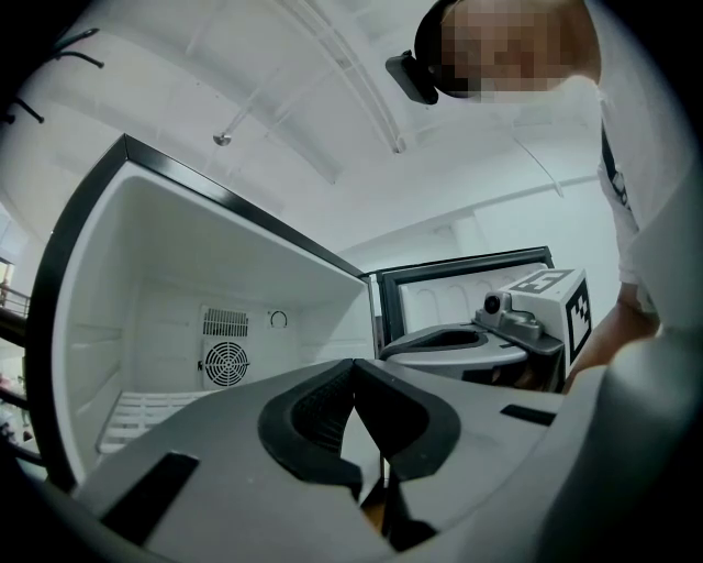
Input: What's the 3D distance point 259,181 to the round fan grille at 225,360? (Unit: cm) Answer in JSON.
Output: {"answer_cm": 403.6}
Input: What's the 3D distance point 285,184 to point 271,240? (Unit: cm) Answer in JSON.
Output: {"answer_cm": 394.5}
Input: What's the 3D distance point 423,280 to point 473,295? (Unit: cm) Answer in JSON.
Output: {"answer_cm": 12.2}
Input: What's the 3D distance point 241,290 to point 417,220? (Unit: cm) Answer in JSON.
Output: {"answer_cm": 237.0}
